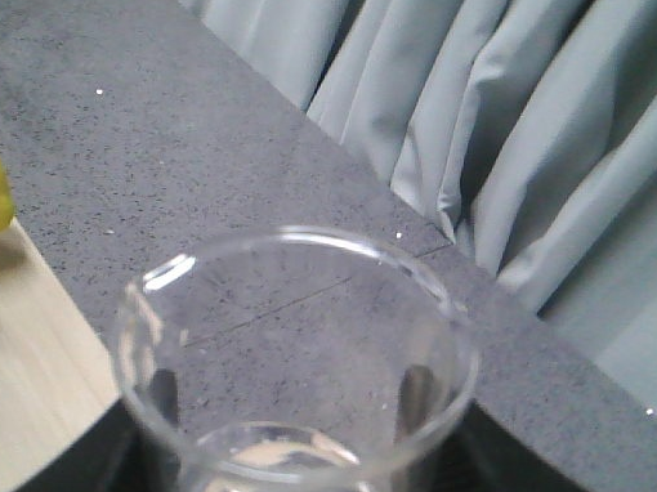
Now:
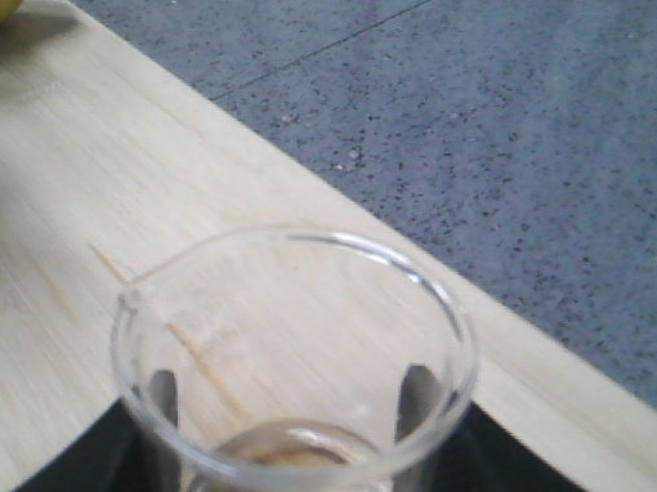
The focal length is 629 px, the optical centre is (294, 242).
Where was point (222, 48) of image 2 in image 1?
hidden
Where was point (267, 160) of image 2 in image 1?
hidden
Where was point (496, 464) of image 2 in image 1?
on the gripper
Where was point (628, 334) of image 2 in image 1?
out of view
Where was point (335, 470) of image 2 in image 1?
moved
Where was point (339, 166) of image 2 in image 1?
hidden
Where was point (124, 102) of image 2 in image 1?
[59, 374]
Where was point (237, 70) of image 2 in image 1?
hidden
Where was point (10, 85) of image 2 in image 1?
out of view
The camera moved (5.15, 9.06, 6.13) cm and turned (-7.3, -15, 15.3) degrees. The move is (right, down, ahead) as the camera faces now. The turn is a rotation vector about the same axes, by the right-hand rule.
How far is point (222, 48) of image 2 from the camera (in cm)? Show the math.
Match in image 1: hidden, so can't triangulate
Depth by eye ≈ 30.8 cm
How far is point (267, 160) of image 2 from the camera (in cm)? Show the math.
Match in image 1: hidden, so can't triangulate
Depth by eye ≈ 21.4 cm
